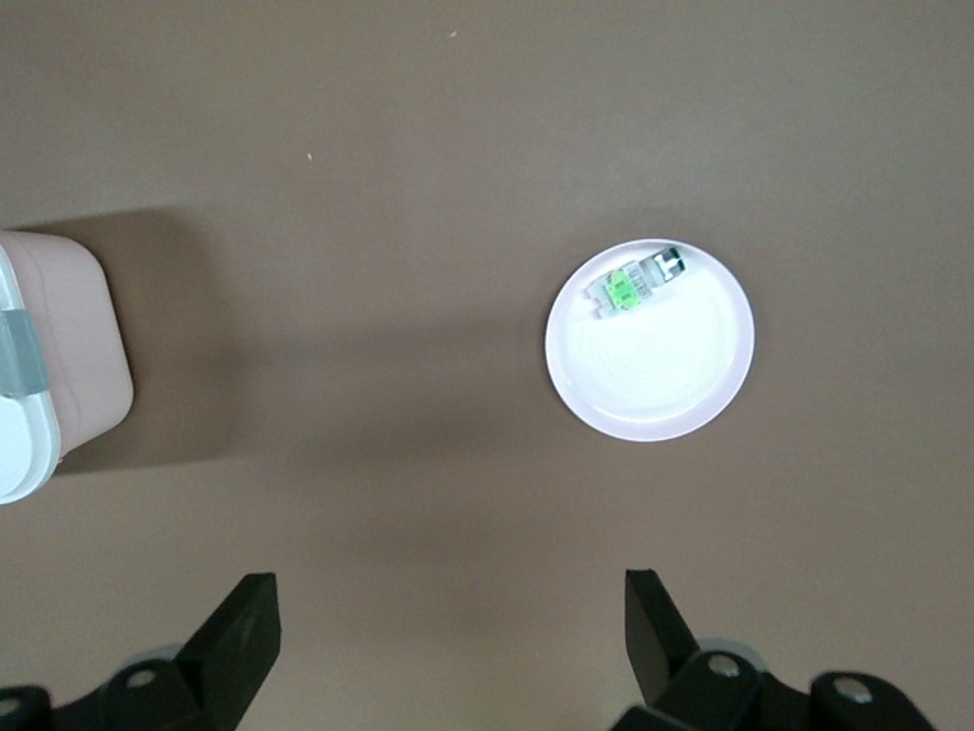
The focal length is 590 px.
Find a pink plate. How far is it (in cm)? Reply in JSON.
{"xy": [650, 341], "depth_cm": 54.3}
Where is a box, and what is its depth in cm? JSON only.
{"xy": [44, 367], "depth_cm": 46.6}
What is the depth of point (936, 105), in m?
0.48
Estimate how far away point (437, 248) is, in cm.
54.6
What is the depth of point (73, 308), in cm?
52.4
